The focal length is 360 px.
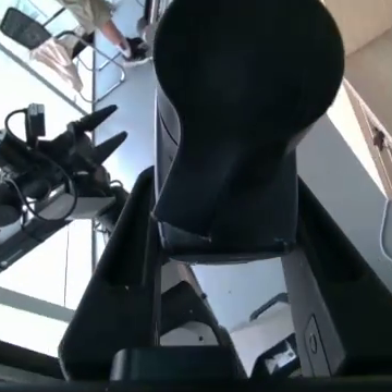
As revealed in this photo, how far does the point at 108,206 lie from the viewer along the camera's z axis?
648mm

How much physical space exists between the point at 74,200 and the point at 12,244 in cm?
16.0

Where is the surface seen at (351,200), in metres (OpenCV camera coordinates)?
(0.571, 0.017, 1.319)

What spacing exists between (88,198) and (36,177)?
9.4cm

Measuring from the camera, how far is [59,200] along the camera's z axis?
0.587 m

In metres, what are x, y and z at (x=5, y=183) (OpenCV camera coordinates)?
(-0.314, -0.021, 0.562)

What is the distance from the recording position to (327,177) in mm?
1424

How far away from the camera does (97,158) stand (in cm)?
56.9

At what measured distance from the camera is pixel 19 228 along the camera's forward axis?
2.012 ft

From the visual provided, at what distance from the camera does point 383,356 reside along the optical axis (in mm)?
68

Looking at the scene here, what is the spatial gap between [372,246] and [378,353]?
1268 millimetres

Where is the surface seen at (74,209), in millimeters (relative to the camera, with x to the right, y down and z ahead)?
(-200, 22, 565)

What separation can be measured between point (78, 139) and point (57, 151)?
0.126 ft

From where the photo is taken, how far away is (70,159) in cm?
57.0

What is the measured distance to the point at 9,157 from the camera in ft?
1.754

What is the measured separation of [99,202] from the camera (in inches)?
24.92

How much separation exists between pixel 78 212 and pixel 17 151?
14.3 centimetres
